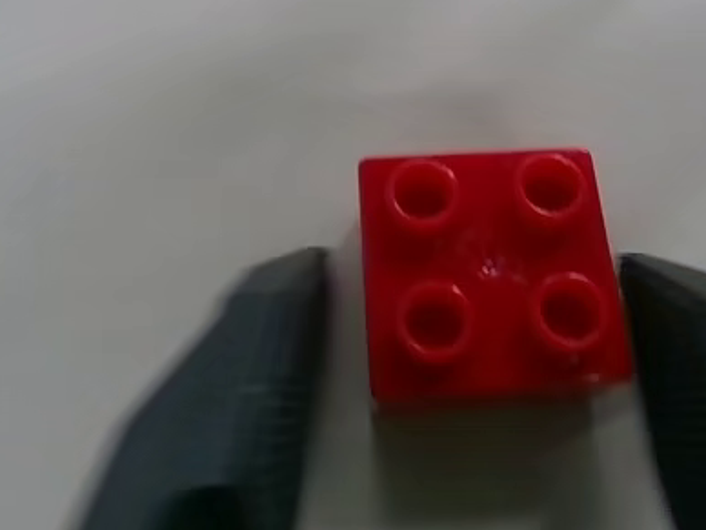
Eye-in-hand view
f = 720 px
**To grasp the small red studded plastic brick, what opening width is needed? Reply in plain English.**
32 millimeters, roughly.

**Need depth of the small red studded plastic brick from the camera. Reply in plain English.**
The camera is 92 millimeters from the small red studded plastic brick.

